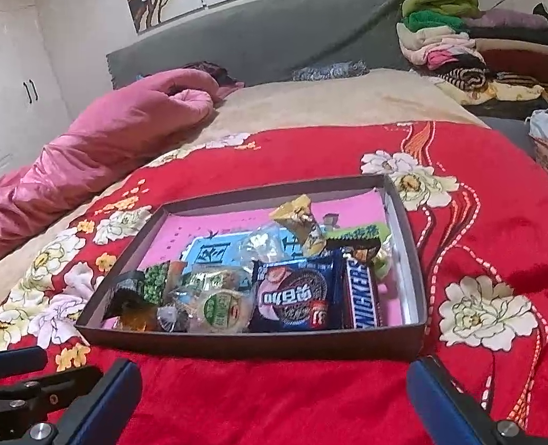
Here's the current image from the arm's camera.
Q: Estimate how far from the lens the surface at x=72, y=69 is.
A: 226.6 cm
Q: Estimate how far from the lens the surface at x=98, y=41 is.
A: 213.7 cm
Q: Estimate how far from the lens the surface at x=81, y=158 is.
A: 73.8 cm
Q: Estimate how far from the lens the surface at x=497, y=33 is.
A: 116.4 cm
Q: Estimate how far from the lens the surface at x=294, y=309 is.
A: 21.6 cm
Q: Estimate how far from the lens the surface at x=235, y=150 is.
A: 65.9 cm
